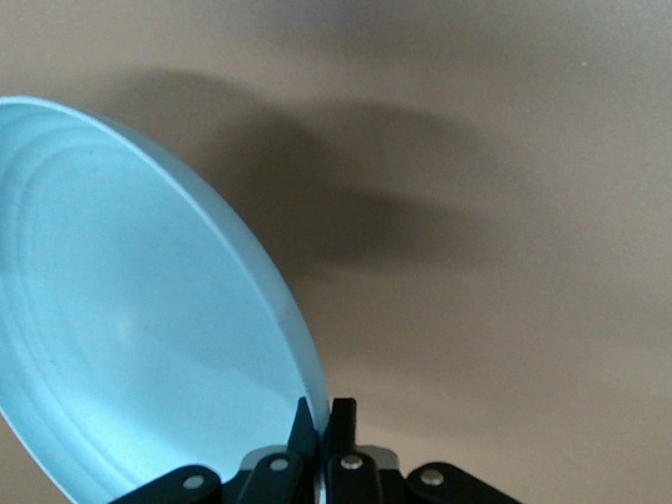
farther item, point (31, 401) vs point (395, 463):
point (31, 401)
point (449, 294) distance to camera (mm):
246
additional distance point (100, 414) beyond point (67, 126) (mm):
61
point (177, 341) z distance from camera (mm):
187
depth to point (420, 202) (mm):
226
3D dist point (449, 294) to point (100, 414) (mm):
170
